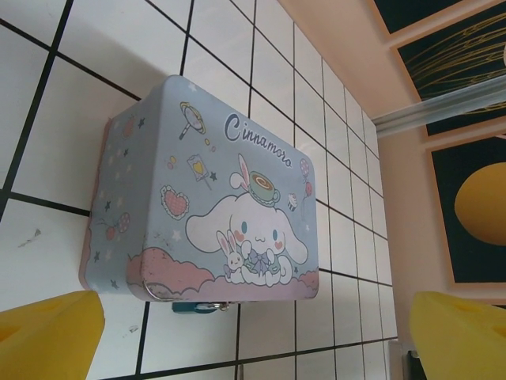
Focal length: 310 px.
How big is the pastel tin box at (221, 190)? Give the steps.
Actual size ≈ 18.1 cm
Endpoints: (95, 185), (314, 194)
Apparent size = √((314 − 95)² + (194 − 185)²) = 219 px
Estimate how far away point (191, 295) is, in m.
0.16
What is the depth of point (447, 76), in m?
0.68
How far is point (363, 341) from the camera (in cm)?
49.7
